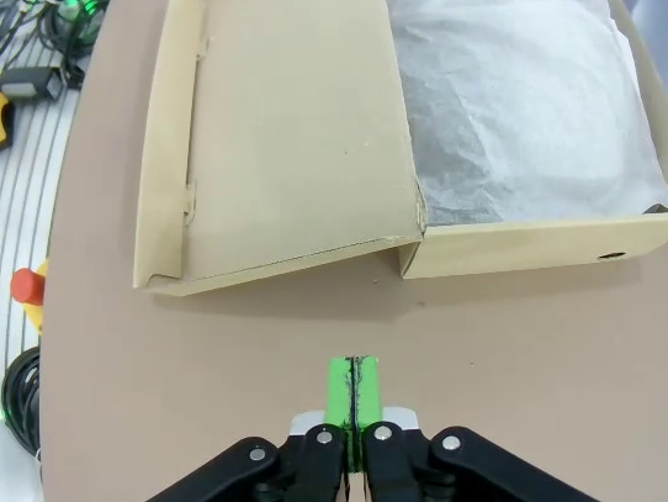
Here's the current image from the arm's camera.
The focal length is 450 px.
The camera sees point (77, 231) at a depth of 0.369 m.
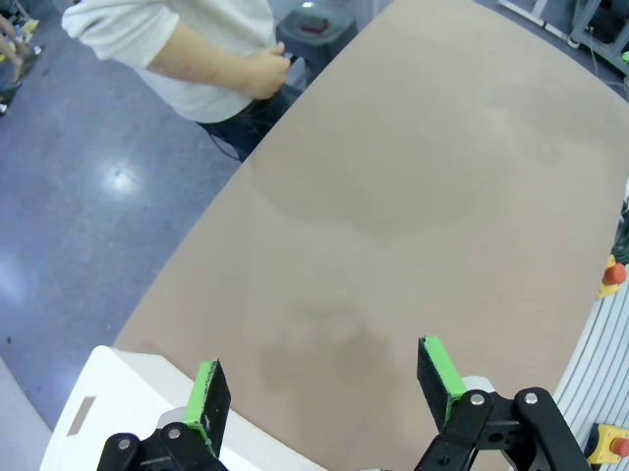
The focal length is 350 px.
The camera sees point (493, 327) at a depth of 0.467 m.
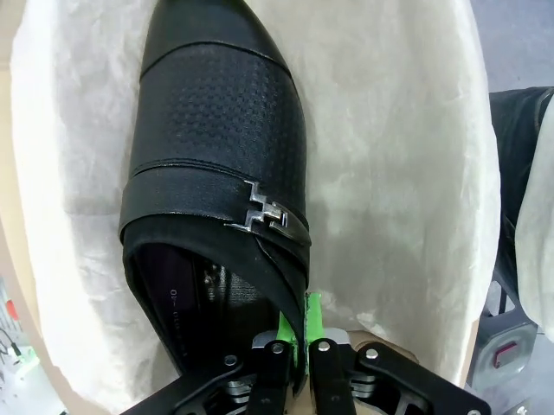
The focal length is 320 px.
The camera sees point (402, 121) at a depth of 0.199 m.
